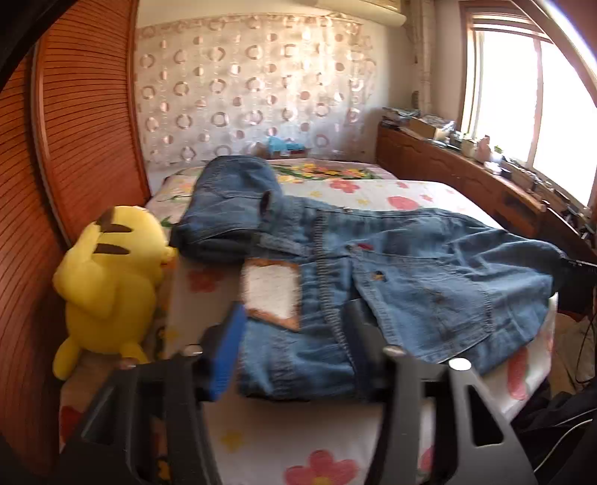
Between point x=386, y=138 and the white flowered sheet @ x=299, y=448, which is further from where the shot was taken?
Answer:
Point x=386, y=138
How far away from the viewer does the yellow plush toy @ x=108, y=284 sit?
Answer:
32.9 cm
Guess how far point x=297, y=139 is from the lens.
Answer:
193.4 cm
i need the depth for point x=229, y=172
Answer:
38.0 cm
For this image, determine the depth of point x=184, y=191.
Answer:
98.3 cm
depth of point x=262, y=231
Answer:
22.1 cm
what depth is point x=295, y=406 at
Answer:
14.4 cm
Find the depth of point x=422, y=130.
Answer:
150.7 cm
